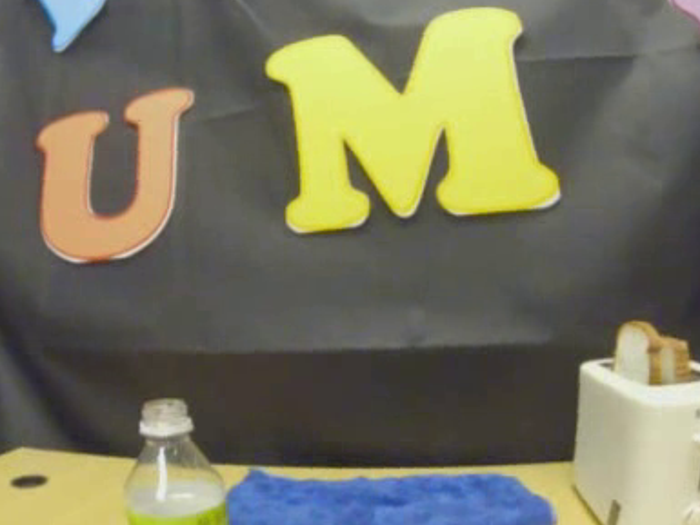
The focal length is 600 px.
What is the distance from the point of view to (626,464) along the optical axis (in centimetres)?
49.1

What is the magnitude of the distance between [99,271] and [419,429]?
59.4 cm

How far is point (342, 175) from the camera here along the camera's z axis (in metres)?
0.82

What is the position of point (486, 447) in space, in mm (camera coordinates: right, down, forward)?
(194, 271, 763)

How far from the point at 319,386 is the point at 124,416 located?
1.193 ft

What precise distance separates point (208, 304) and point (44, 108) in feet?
1.87

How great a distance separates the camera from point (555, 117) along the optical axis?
726 mm

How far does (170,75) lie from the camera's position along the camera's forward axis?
928mm

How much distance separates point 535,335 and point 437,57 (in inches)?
16.98

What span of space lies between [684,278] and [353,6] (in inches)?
23.95

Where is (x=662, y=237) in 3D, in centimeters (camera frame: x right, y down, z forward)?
(39.4, -5.4, 68.1)

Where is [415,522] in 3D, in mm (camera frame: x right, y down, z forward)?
(75, 283, 538)

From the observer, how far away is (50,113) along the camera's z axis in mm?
1007

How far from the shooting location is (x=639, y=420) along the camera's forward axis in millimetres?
479

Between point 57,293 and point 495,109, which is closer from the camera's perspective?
point 495,109

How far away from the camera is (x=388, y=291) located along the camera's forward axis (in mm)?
796

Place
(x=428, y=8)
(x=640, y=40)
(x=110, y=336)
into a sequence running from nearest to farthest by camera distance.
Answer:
1. (x=640, y=40)
2. (x=428, y=8)
3. (x=110, y=336)

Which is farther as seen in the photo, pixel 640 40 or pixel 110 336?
pixel 110 336

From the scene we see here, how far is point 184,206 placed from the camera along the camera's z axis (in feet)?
2.96

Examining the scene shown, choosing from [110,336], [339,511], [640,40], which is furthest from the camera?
[110,336]

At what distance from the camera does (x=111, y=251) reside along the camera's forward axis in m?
0.94

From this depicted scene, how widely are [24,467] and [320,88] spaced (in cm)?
80.2
